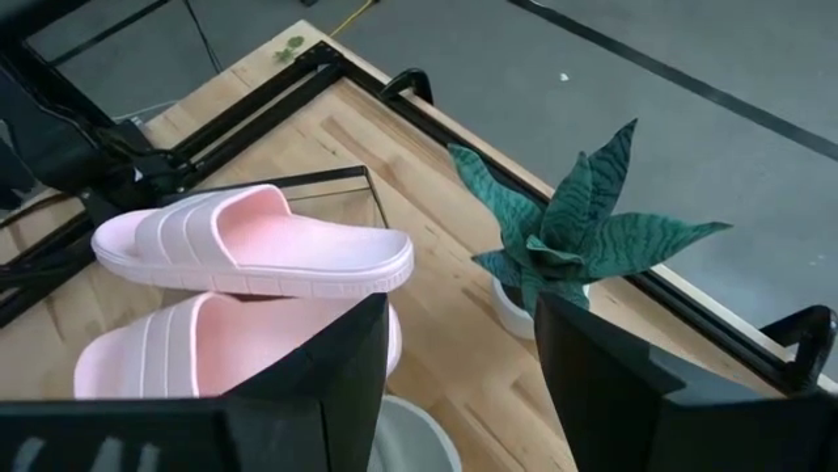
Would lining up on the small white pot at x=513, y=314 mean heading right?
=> Yes.
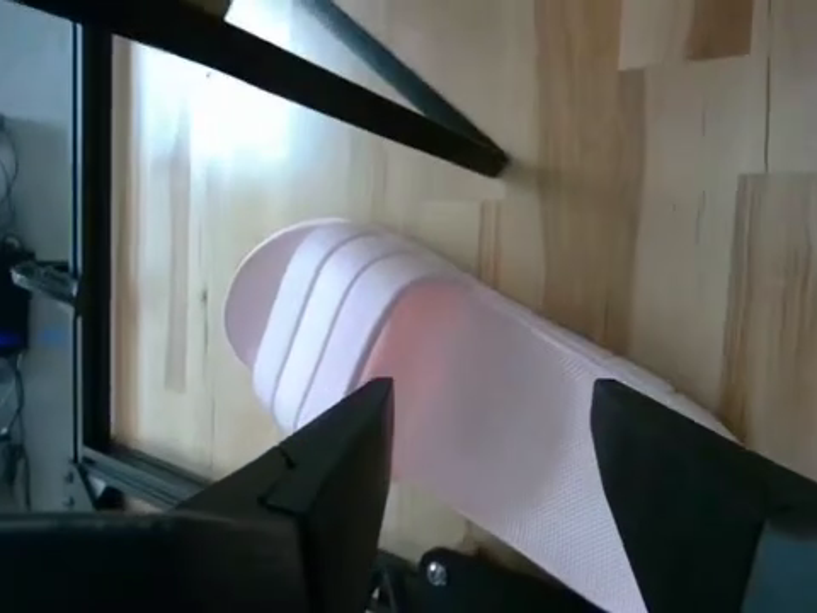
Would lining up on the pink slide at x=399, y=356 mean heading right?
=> No.
